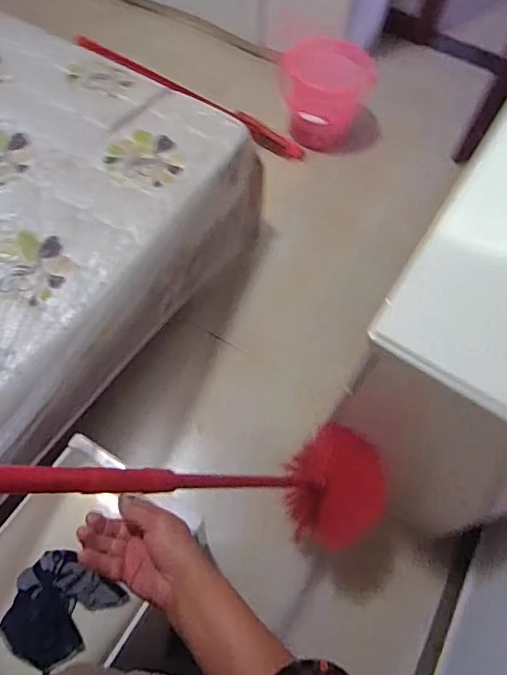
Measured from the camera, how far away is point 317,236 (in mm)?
2206

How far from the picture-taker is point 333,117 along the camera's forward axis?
195.7cm

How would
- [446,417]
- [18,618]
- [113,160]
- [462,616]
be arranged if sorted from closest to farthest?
[18,618] → [462,616] → [113,160] → [446,417]

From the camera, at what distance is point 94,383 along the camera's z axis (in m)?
1.036

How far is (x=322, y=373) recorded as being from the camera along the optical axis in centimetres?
227.8

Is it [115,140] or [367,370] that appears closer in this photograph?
[115,140]

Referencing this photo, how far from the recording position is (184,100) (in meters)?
1.405

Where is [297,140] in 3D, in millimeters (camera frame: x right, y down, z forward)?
(176, -779, 2002)

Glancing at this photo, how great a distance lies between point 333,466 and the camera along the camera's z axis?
111.0cm

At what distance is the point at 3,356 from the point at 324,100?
1478mm

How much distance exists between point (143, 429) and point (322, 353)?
1.031m

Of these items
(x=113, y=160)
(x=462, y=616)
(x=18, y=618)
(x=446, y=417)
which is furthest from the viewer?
(x=446, y=417)

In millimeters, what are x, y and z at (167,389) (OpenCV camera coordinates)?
(-256, 152, 1550)

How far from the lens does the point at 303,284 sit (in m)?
2.267

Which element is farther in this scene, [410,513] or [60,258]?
[410,513]

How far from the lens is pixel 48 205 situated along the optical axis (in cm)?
121.6

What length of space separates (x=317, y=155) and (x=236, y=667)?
1926mm

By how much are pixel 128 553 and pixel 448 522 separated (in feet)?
3.734

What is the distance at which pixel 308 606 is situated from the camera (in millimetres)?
1250

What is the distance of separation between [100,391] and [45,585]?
0.356m

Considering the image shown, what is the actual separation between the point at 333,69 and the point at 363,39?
64.6cm

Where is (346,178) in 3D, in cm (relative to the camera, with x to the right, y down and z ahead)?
(38.4, -66.0, 210.2)
